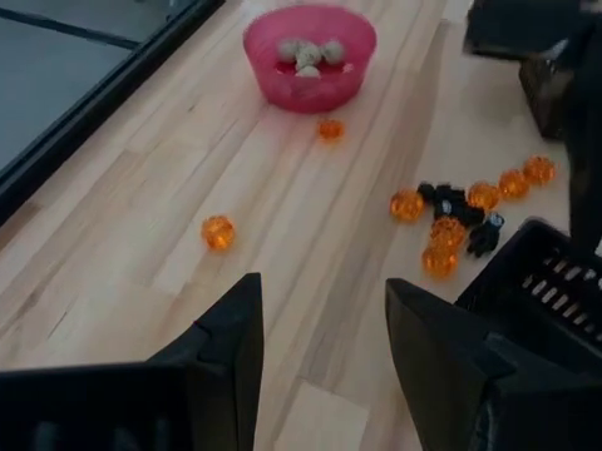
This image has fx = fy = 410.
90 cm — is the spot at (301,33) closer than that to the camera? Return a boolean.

True

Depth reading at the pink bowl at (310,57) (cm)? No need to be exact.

38 cm.

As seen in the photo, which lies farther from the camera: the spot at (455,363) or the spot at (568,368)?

The spot at (568,368).

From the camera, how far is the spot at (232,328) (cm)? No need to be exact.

7 cm.

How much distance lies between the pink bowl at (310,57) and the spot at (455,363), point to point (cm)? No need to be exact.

36 cm.

